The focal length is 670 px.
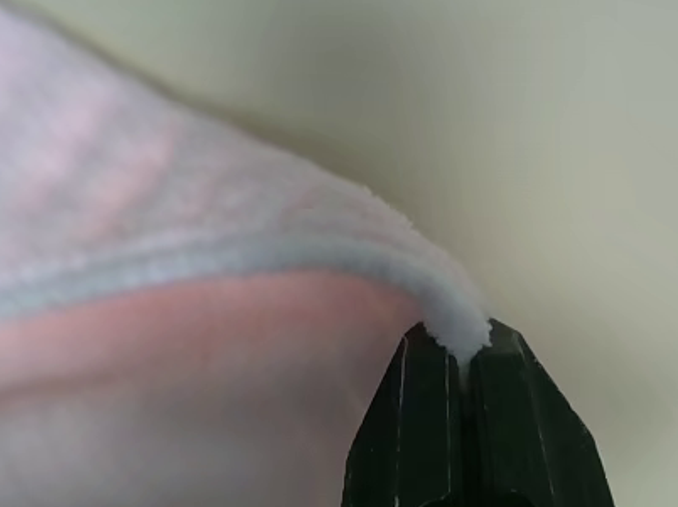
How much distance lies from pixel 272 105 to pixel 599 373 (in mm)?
122

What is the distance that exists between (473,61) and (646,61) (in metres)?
0.054

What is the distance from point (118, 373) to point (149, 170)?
0.052m

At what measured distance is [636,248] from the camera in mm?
187

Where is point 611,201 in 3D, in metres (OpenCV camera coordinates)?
(0.080, -0.015, 0.191)

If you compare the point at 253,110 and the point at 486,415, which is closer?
the point at 486,415

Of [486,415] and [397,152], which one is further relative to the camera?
[397,152]

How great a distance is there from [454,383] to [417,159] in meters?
0.106

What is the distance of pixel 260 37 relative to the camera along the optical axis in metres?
0.208

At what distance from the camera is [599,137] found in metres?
0.196

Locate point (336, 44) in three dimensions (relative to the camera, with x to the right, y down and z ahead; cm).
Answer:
(0.0, -6.4, 20.7)

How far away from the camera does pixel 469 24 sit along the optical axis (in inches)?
8.17

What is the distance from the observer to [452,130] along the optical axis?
198 millimetres

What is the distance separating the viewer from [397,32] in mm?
207

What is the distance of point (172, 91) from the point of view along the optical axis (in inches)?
8.02

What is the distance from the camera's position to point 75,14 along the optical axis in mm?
210

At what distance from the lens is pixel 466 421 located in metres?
0.101

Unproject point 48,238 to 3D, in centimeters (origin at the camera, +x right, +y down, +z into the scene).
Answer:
(-7.3, -0.4, 17.1)

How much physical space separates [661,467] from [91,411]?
15.1cm

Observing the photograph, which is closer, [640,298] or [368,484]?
[368,484]

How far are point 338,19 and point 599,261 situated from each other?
0.108m
